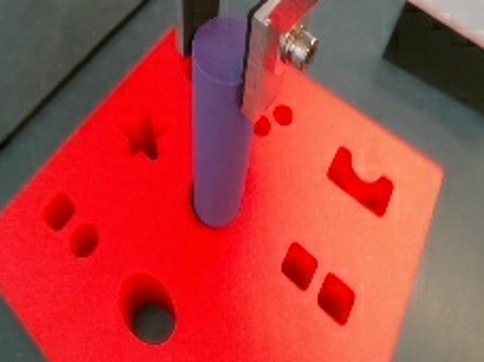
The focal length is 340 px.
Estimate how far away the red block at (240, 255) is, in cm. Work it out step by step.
Physical size ≈ 24.6 cm
Endpoints: (28, 185), (404, 310)
Apparent size = √((404 - 28)² + (310 - 185)²) = 396 px
Distance from the camera = focal length × physical size / apparent size = 340 × 24.6 / 396 = 21.1 cm
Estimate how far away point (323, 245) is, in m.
0.210
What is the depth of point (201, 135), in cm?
16.9
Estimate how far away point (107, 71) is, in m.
0.346
